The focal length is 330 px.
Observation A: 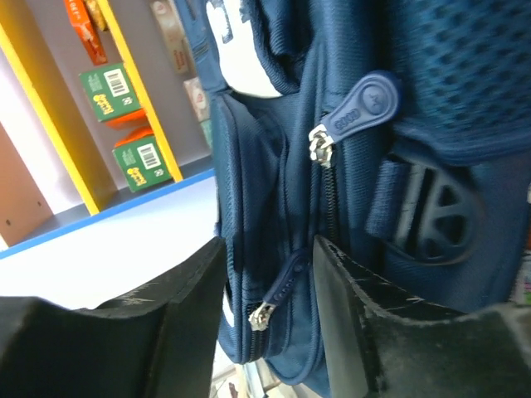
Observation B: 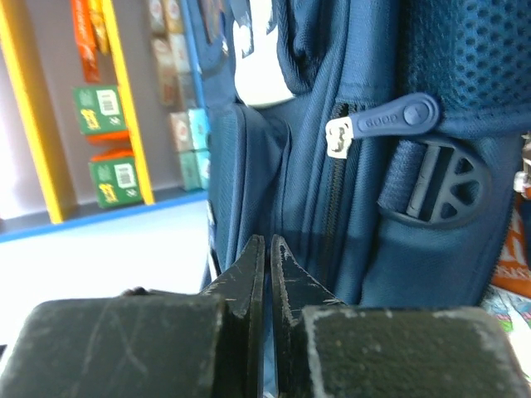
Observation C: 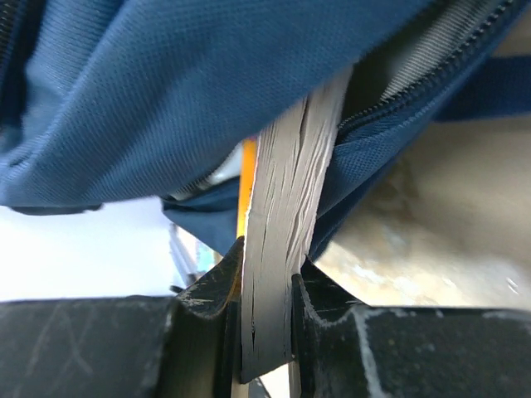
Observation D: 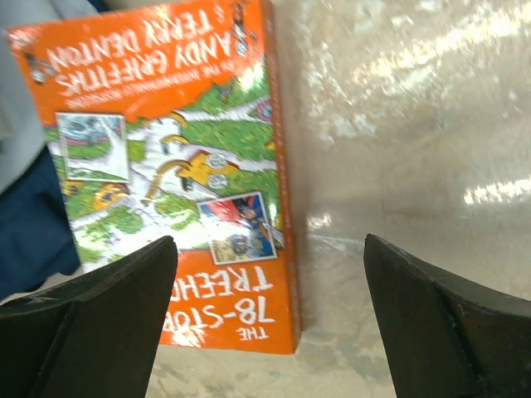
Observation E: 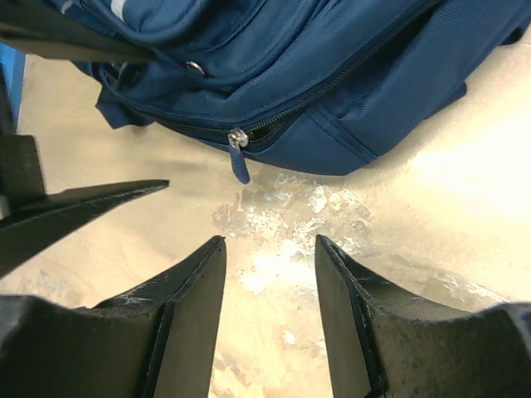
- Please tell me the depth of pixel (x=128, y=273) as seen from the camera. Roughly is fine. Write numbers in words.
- three hundred fourteen millimetres
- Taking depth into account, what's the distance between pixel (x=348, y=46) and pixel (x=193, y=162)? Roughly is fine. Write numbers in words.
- one hundred eighty-two millimetres
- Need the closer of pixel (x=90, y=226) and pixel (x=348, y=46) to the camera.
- pixel (x=348, y=46)
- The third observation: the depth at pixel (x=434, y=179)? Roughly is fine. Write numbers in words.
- one hundred seventy-one millimetres
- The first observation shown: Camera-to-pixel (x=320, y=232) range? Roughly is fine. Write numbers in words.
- one hundred twenty-eight millimetres
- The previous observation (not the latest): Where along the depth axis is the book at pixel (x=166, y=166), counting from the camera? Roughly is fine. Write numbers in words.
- one hundred eighty-seven millimetres
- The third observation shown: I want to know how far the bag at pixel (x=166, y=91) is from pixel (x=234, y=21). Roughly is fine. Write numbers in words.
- twenty-five millimetres
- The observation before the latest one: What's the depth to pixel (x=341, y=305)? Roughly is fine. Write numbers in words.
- two hundred four millimetres
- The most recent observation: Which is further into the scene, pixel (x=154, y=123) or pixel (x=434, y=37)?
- pixel (x=154, y=123)
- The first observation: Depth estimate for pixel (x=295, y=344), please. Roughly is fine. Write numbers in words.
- one hundred sixty-six millimetres
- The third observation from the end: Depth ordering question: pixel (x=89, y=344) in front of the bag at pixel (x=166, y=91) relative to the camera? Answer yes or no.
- yes
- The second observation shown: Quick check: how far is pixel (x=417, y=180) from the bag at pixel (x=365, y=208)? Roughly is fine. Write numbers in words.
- twenty-two millimetres
